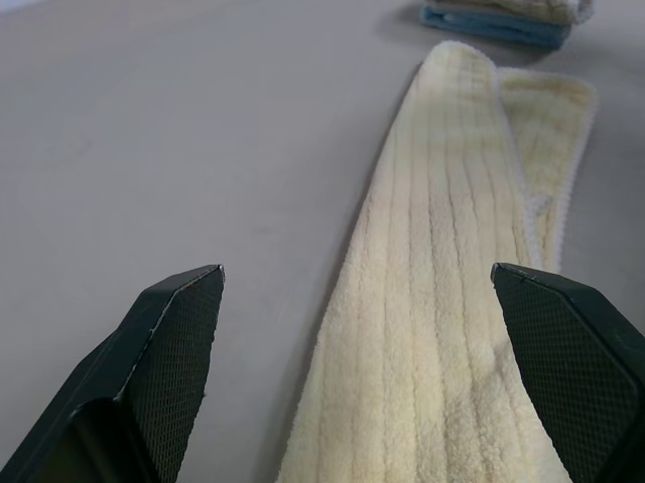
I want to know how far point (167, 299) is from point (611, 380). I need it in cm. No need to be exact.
That's roughly 8 cm.

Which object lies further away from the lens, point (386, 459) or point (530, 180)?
The farther one is point (530, 180).

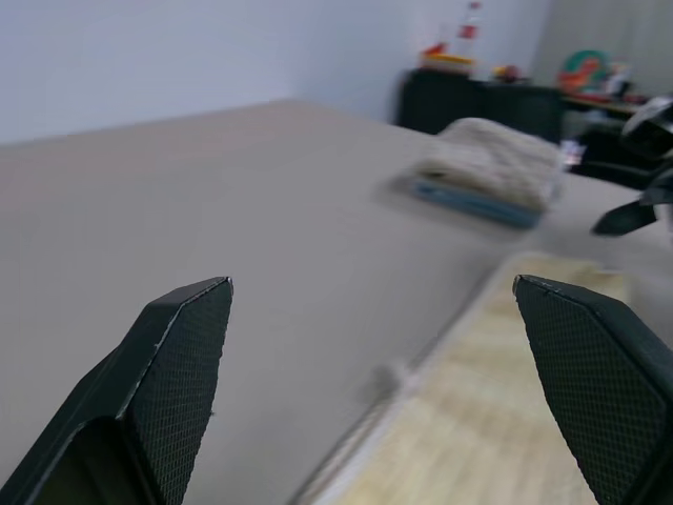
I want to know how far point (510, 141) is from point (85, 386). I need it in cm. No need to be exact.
That's roughly 55 cm.

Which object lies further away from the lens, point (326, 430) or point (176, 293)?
The farther one is point (326, 430).

